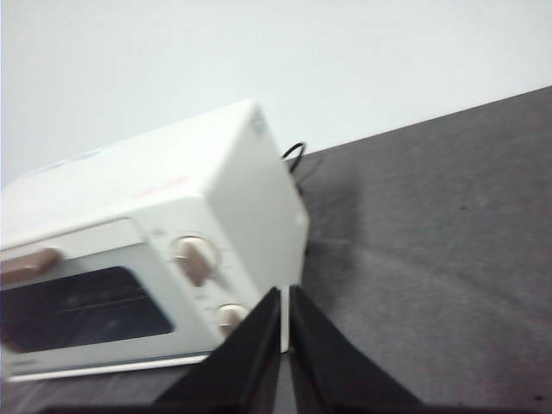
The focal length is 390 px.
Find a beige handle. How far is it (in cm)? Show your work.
Position in the image: (23, 267)
Opposite edges: (26, 255), (33, 278)
Apparent size = √((33 - 26)² + (278 - 255)²) = 24 px
Real size ≈ 1.9 cm
Distance = focal length × real size / apparent size = 390 × 1.9 / 24 = 30.9 cm
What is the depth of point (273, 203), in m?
0.38
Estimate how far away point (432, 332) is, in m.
0.35
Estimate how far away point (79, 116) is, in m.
0.78
